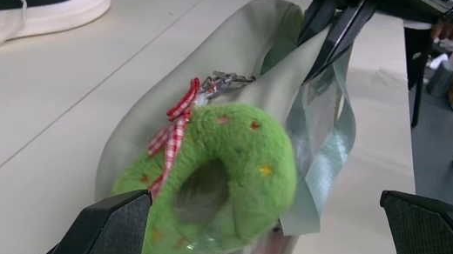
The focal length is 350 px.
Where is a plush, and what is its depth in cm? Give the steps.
Pixel: (223, 148)
Endpoints: (168, 174), (275, 222)
Size in the image = √((275 − 168)² + (222 − 174)²) = 117 px
Physical size ≈ 4.5 cm
Distance = focal length × physical size / size in the image = 350 × 4.5 / 117 = 13.5 cm
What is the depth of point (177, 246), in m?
0.130
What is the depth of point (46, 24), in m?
0.479
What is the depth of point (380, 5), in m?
0.208
